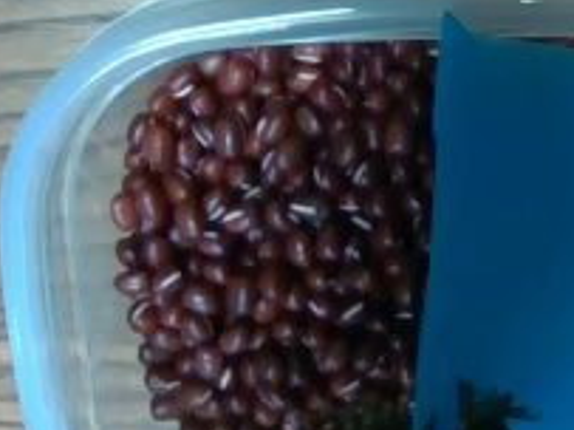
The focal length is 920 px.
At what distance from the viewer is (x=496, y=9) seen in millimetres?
141

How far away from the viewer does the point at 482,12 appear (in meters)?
0.142

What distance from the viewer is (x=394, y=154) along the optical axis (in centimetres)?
17.4

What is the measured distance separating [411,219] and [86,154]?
0.198 ft

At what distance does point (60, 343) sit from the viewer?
17.4cm

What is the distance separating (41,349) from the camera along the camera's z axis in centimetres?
17.2

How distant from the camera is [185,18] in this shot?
0.489 ft

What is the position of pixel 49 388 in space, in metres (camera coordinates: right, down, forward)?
(-0.040, 0.030, 0.174)

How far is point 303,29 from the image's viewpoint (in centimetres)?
14.7

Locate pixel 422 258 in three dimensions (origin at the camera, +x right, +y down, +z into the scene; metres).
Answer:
(0.027, 0.008, 0.178)

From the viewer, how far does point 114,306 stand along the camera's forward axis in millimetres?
193

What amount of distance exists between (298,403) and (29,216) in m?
0.064

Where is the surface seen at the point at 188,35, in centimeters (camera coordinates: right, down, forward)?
(-1.5, -2.9, 14.9)

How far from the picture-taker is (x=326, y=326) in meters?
0.184
